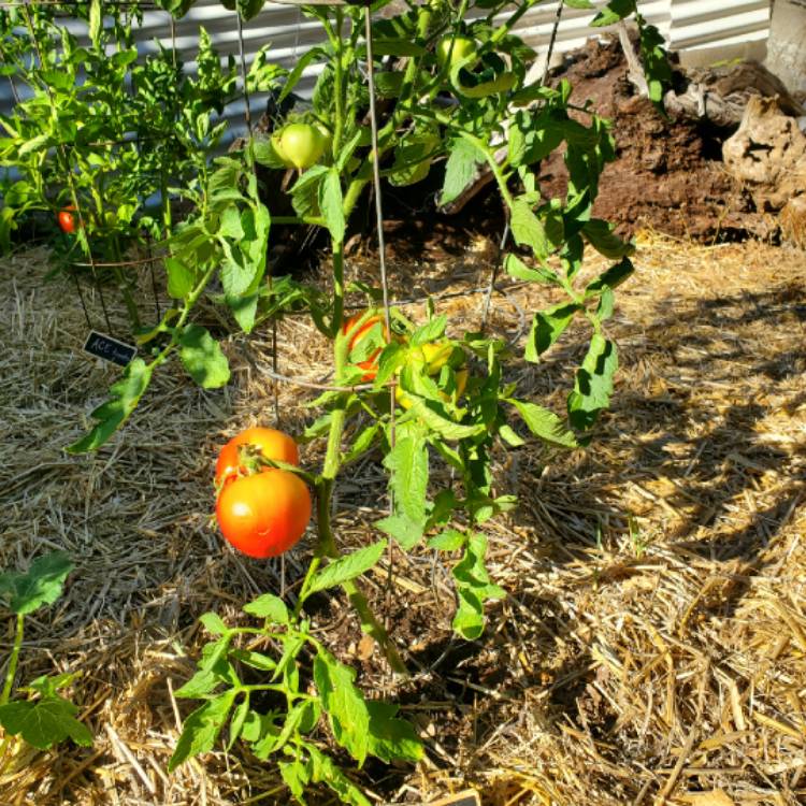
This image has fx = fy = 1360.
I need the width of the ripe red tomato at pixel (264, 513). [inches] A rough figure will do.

The real width of the ripe red tomato at pixel (264, 513) is roughly 3 in.

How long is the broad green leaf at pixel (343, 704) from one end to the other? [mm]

The span of the broad green leaf at pixel (343, 704) along its longest direction is 96 mm.

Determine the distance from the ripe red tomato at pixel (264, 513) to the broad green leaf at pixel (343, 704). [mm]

The actual distance between the ripe red tomato at pixel (264, 513) and the broad green leaf at pixel (343, 704) is close to 169 mm.

